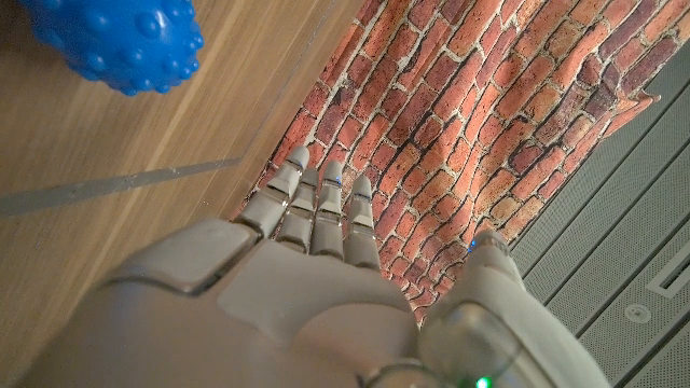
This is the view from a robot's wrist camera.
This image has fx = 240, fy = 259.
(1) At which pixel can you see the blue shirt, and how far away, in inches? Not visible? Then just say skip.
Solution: skip
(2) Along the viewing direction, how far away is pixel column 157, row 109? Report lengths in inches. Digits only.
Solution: 8.2
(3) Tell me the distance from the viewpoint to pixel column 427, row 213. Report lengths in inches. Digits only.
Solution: 34.2
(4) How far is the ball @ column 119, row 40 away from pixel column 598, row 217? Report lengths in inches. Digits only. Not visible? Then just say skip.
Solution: 74.8
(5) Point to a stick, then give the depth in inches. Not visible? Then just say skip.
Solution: skip
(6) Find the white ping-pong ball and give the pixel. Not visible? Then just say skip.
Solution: skip
